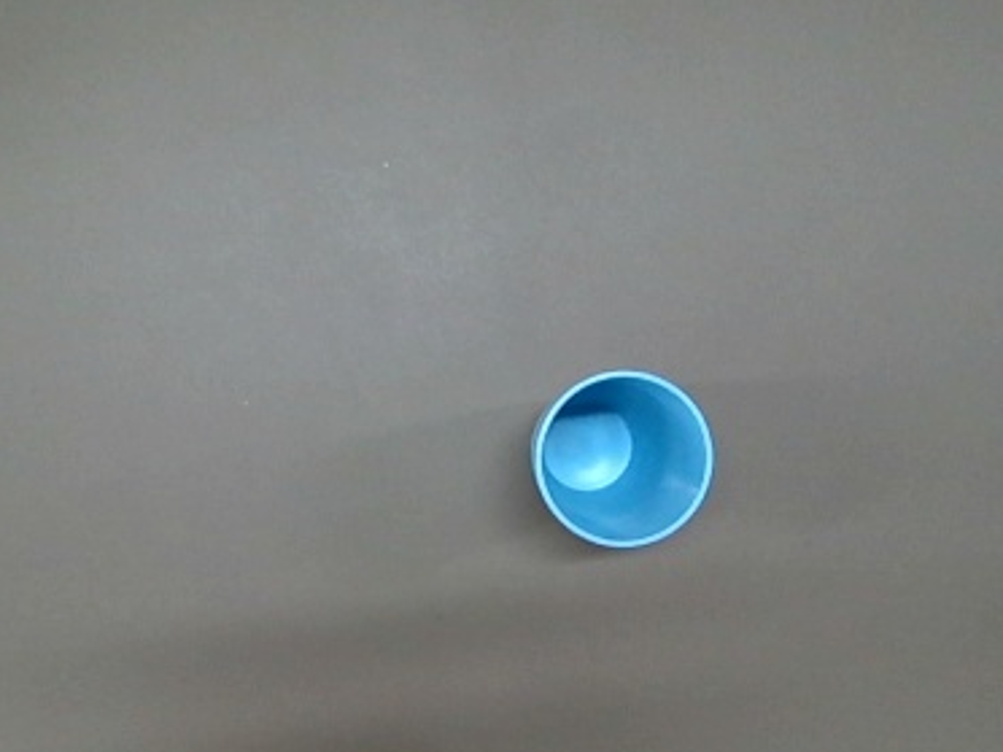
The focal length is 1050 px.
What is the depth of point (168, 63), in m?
0.538
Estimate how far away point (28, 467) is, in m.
0.567
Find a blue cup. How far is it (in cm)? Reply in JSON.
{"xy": [621, 443], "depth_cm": 56.1}
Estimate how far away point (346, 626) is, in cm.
57.9
